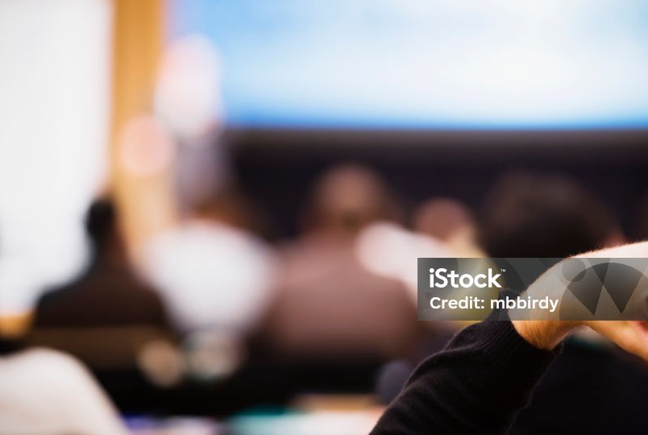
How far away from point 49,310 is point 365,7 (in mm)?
4992

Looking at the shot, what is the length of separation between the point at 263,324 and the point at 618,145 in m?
4.98

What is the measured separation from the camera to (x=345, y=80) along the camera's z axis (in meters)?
10.9

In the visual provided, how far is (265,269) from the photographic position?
28.4 ft

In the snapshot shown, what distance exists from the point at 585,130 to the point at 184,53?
2.70 meters

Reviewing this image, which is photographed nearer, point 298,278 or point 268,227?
point 298,278

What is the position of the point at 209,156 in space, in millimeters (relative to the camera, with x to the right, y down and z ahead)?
(-783, -418, 11588)

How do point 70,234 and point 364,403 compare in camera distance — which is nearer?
point 364,403

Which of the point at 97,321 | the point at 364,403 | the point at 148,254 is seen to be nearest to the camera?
the point at 364,403

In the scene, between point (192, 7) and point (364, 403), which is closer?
point (364, 403)

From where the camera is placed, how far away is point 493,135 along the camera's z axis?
1085 cm

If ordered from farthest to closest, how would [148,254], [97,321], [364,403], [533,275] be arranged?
[148,254]
[97,321]
[364,403]
[533,275]

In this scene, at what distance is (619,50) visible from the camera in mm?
10264

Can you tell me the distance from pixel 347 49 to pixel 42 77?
2.16 metres

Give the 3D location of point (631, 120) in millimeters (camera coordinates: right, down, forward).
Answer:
(1885, -595, 10323)

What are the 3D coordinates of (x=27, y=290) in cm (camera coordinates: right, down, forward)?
(-187, 46, 1062)

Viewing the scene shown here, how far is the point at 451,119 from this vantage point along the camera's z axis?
10.8 metres

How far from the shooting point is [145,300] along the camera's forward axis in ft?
20.7

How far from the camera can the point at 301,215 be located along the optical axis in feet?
39.7

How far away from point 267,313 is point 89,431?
3115mm

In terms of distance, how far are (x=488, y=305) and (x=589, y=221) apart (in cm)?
117

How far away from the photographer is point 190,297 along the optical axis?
7.93 metres

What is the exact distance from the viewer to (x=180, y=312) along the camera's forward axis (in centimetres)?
785
